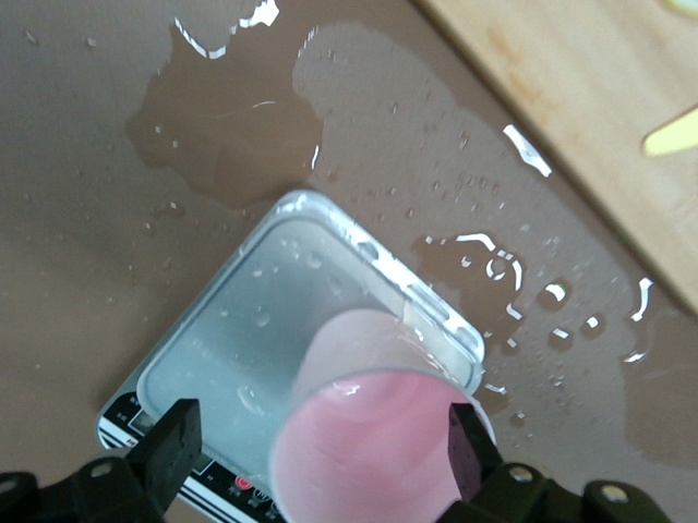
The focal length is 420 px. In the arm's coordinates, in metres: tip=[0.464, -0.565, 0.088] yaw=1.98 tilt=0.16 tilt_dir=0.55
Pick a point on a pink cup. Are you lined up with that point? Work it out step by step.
Pink cup: pixel (371, 437)
Going straight down, the gripper lands at: (331, 330)
Error right in the picture ≈ 0.019 m
Error up in the picture ≈ -0.024 m
Picture right, in the arm's axes = (cos(yaw), sin(yaw)) = (cos(1.98), sin(1.98)) = (-0.398, 0.917)
Picture up, in the arm's axes = (-sin(yaw), cos(yaw)) = (-0.917, -0.398)
Move = error right × picture right + error up × picture up = 0.019 × (-0.398, 0.917) + (-0.024) × (-0.917, -0.398) = (0.014, 0.027) m
Goal = tip + move = (0.464, -0.565) + (0.014, 0.027) = (0.478, -0.538) m
Distance to move = √(0.014² + 0.027²) = 0.030 m
Lined up (within 0.02 m)? 0.030 ≥ 0.02, so no
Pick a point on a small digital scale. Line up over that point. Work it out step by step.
Small digital scale: pixel (241, 339)
Going straight down, the gripper lands at: (331, 330)
Error right in the picture ≈ -0.045 m
Error up in the picture ≈ 0.011 m (measured parallel to the ground, though from here the point appears below the landing spot)
Picture right, in the arm's axes = (cos(yaw), sin(yaw)) = (cos(1.98), sin(1.98)) = (-0.398, 0.917)
Picture up, in the arm's axes = (-sin(yaw), cos(yaw)) = (-0.917, -0.398)
Move = error right × picture right + error up × picture up = -0.045 × (-0.398, 0.917) + 0.011 × (-0.917, -0.398) = (0.008, -0.046) m
Goal = tip + move = (0.464, -0.565) + (0.008, -0.046) = (0.472, -0.611) m
Distance to move = √(0.008² + (-0.046)²) = 0.047 m
Already lined up (within 0.02 m)? 0.047 ≥ 0.02, so no
